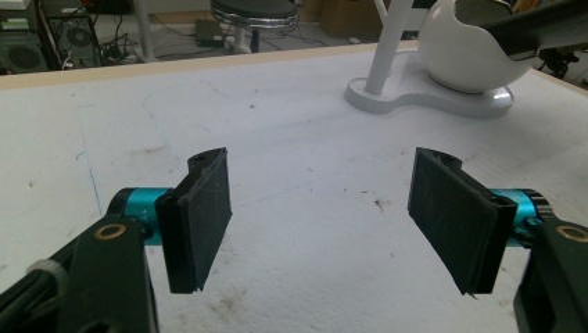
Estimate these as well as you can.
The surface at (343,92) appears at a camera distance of 0.353 m.
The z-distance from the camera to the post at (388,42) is 0.299 m.
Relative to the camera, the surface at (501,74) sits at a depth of 0.328 m.
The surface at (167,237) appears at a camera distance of 0.073 m.
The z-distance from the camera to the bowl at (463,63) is 0.334 m.
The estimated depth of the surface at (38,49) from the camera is 1.067 m.
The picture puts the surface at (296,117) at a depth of 0.296 m.
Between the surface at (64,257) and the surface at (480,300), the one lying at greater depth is the surface at (480,300).
